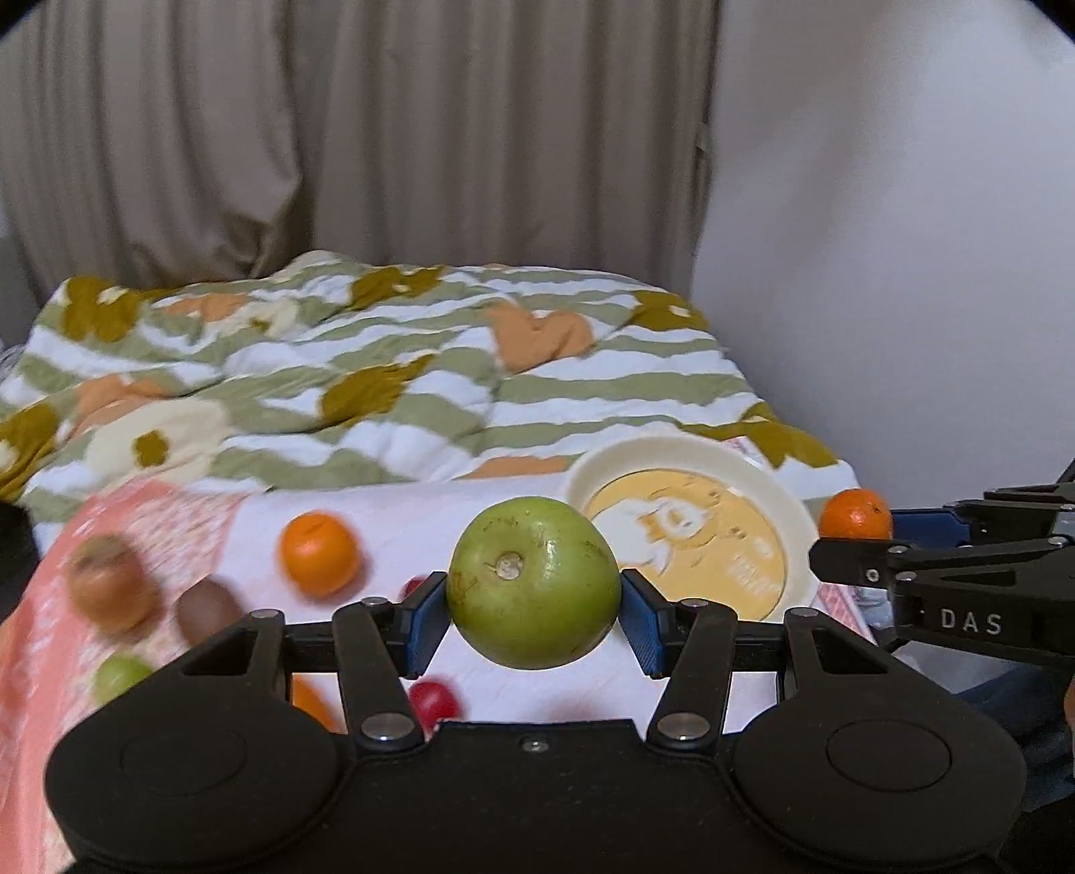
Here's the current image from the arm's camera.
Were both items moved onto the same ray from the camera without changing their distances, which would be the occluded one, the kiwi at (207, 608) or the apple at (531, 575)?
the kiwi
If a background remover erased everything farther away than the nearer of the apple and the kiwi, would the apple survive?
yes
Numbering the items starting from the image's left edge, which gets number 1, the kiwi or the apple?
the kiwi
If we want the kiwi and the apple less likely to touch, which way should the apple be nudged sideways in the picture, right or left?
right
